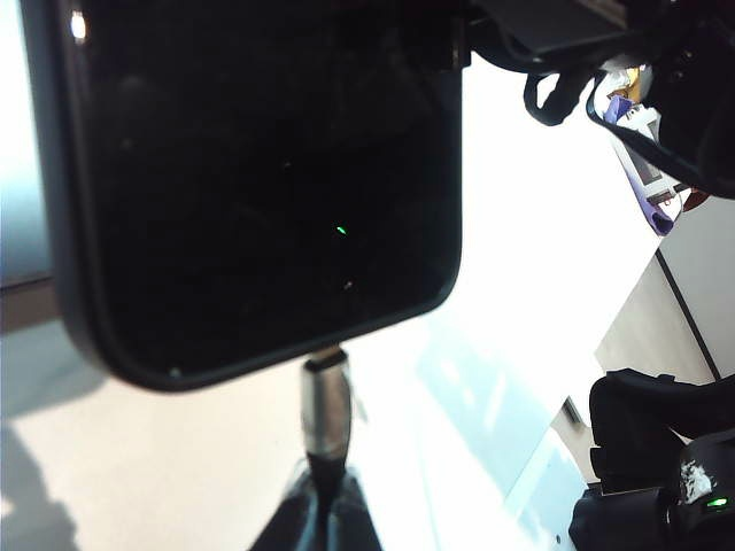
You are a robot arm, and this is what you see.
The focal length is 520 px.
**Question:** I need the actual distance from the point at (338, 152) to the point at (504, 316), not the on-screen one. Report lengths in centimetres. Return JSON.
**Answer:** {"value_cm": 33.7}

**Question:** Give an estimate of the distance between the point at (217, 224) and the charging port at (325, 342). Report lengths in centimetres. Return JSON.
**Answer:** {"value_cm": 2.6}

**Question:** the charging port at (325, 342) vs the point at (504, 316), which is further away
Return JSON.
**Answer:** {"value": "point at (504, 316)"}

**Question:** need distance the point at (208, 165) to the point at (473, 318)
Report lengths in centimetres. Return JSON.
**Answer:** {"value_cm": 31.2}

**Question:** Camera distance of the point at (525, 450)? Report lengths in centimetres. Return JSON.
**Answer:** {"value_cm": 35.3}

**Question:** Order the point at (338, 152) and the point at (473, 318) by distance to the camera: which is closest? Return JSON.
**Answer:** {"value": "point at (338, 152)"}

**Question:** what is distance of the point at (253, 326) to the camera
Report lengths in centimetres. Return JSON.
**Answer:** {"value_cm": 7.7}

